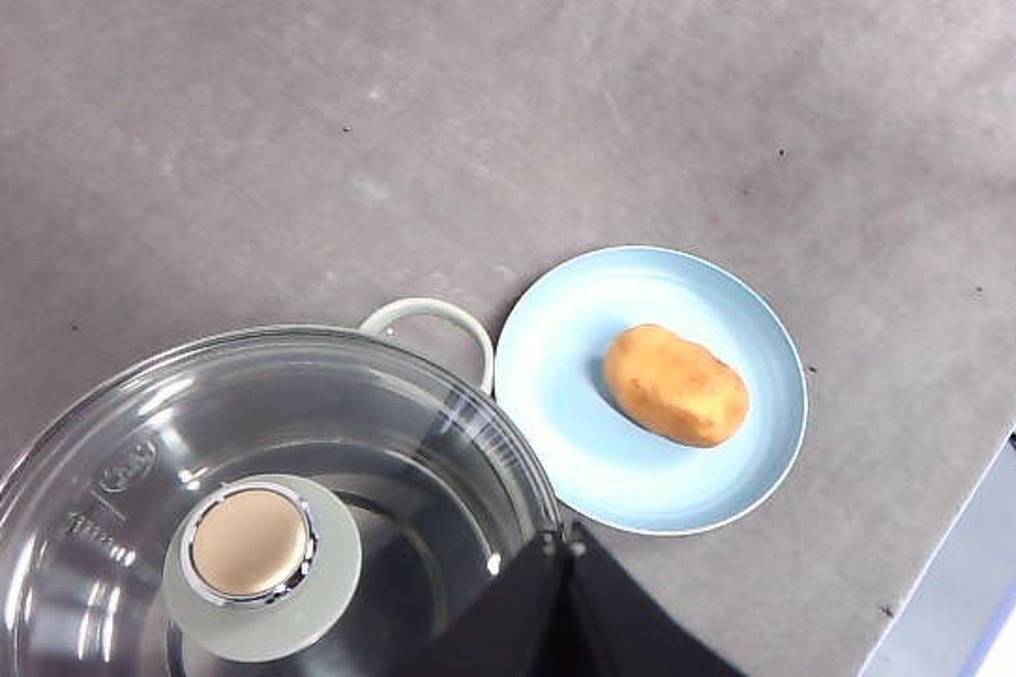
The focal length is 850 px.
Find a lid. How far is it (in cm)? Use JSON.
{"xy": [272, 434], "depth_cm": 40.5}
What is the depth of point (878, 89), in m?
0.699
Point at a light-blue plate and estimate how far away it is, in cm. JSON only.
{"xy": [621, 475], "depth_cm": 52.6}
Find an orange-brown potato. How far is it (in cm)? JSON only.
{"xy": [664, 377], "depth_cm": 50.3}
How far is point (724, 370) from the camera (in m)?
0.516
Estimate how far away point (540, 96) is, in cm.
65.5
